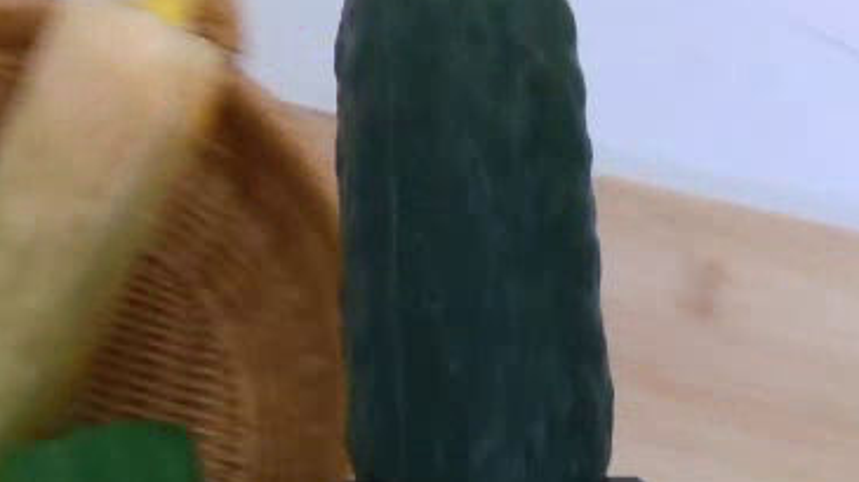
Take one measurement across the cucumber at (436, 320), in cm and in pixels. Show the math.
Actual size ~ 3.4 cm
Endpoints: (345, 325), (602, 313)
Size in pixels = sqrt((602 - 345)**2 + (325 - 313)**2) = 257 px
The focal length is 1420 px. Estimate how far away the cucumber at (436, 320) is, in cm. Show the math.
Depth = focal length * actual size / size in pixels = 1420 * 3.4 / 257 = 18.8 cm
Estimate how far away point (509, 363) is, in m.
0.18
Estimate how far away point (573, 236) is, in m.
0.19
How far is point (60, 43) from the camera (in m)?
0.40
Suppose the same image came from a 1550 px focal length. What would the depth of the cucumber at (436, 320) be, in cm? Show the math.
Depth = focal length * actual size / size in pixels = 1550 * 3.4 / 257 = 20.5 cm
